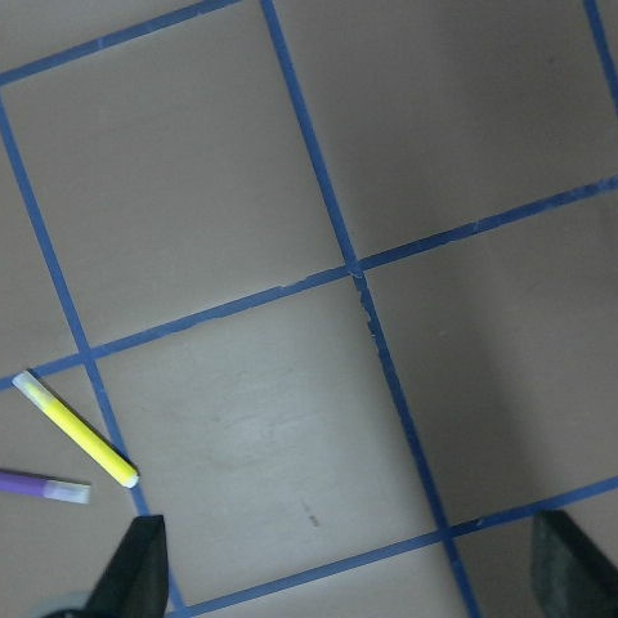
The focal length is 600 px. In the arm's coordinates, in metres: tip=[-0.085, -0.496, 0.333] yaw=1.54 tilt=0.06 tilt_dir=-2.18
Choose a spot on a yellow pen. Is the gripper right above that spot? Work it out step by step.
Yellow pen: pixel (117, 466)
Spot straight below the gripper: (336, 351)
Gap right in the image ≈ -0.185 m
Gap up in the image ≈ -0.098 m
Image right, in the arm's axes = (cos(yaw), sin(yaw)) = (cos(1.54), sin(1.54)) = (0.031, 1.000)
Image up, in the arm's axes = (-sin(yaw), cos(yaw)) = (-1.000, 0.031)
Move = gap right * image right + gap up * image up = -0.185 * (0.031, 1.000) + (-0.098) * (-1.000, 0.031) = (0.092, -0.188) m
Goal = tip + move = (-0.085, -0.496) + (0.092, -0.188) = (0.007, -0.684) m
Length of the move = sqrt(0.092^2 + (-0.188)^2) = 0.209 m
Lined up (within 0.02 m)? 0.209 >= 0.02, so no
